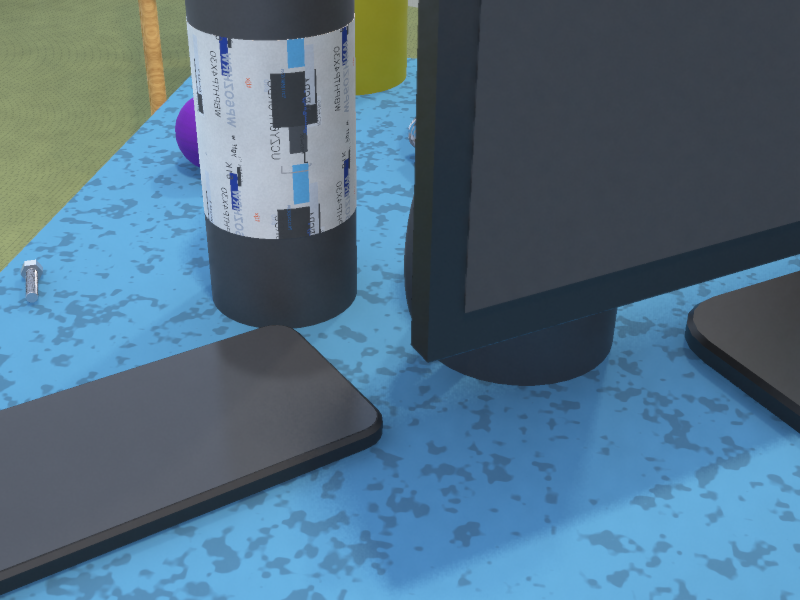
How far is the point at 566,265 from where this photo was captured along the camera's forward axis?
0.244m

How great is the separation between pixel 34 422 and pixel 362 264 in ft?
0.530

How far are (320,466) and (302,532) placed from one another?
2.8 centimetres

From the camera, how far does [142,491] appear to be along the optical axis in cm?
31.8

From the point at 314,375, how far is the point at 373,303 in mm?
66

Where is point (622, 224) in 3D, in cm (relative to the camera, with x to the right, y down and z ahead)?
(5.2, -1.8, 24.7)

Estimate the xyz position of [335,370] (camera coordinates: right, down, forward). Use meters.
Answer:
(-0.023, 0.025, 0.374)

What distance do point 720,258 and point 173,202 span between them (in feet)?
1.003

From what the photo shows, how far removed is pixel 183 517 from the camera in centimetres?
31.6

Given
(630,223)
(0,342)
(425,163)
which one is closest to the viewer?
(425,163)

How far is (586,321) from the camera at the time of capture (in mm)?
375

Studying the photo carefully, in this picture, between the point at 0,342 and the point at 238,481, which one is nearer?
the point at 238,481

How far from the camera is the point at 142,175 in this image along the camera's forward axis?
20.95 inches

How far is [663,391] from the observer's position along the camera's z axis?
380 mm

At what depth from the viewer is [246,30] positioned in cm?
35.0

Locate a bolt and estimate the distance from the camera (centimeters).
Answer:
[31,279], 42.9 centimeters

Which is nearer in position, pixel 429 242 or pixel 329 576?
pixel 429 242

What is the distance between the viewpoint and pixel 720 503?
1.081ft
